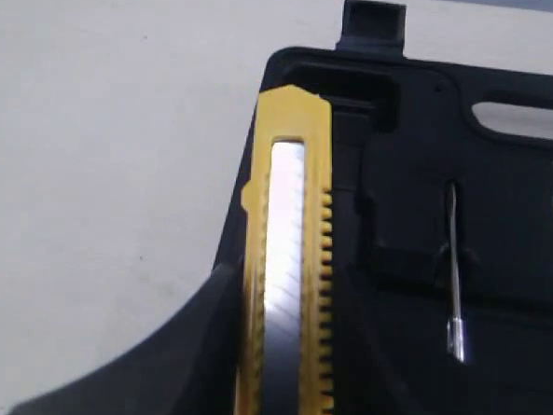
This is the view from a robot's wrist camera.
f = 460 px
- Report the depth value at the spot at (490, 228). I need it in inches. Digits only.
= 6.7
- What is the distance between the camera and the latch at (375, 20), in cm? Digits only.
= 22.6
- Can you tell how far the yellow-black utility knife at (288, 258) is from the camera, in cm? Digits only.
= 11.4
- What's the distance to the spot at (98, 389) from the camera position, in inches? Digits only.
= 2.5
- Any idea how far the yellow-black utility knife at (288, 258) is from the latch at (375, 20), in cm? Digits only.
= 16.0
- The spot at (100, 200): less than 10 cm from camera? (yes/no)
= no
